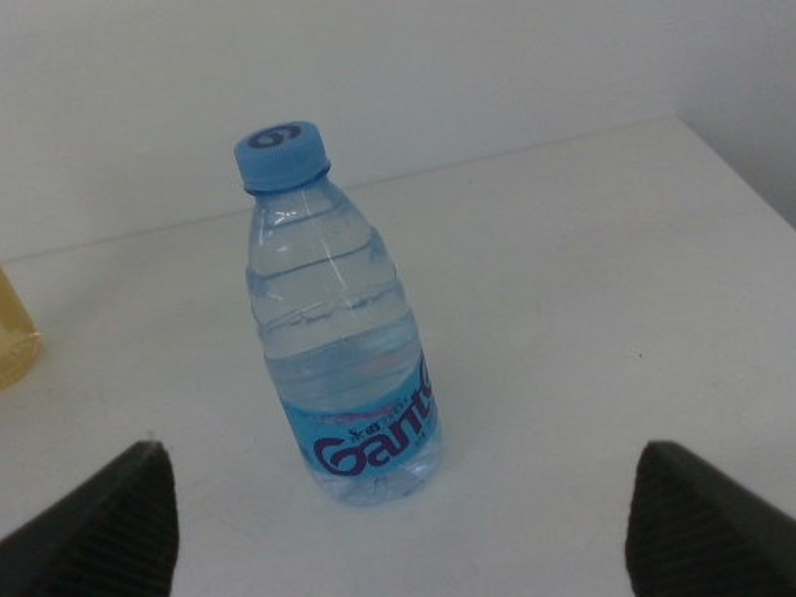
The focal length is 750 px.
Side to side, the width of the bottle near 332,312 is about 6 centimeters.
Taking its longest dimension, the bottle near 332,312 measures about 16 centimeters.
